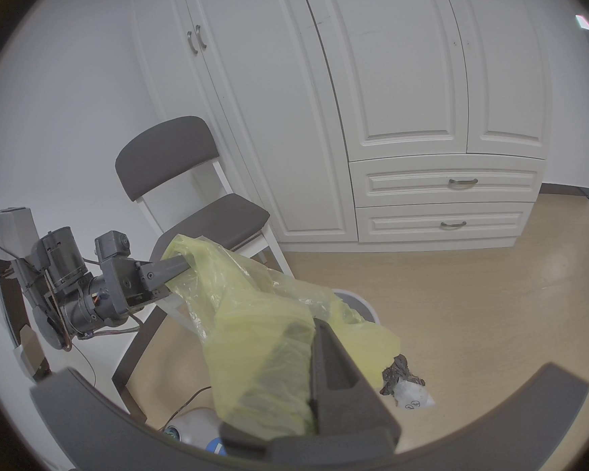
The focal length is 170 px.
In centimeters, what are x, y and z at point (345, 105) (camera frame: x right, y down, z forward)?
(14.4, -38.1, 42.3)

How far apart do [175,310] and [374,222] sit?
2.397ft

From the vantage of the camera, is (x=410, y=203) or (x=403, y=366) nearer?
(x=403, y=366)

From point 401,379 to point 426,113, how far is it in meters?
0.72

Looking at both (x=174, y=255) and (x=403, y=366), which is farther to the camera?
(x=403, y=366)

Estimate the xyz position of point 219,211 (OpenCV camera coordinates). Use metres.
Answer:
(-0.248, -0.077, 0.552)

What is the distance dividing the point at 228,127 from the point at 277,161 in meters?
0.24

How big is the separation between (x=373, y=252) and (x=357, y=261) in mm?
93

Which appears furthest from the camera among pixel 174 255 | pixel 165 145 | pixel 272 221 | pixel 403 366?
pixel 272 221

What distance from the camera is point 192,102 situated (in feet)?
1.77

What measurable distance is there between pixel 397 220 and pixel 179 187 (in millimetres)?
1205

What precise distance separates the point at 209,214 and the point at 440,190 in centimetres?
80.3

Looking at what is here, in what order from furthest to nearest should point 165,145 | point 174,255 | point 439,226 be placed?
1. point 439,226
2. point 165,145
3. point 174,255

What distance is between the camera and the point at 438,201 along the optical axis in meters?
0.50

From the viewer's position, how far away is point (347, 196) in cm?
62.3

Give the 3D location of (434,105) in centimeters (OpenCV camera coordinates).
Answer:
(38.9, -36.5, 32.8)

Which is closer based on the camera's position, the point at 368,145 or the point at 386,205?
the point at 368,145

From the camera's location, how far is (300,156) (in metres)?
0.58

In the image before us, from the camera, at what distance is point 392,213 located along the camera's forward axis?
602 millimetres

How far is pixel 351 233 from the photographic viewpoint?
2.404 ft

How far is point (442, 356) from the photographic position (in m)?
0.36

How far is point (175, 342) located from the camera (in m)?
0.70

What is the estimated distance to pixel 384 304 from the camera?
56.9cm
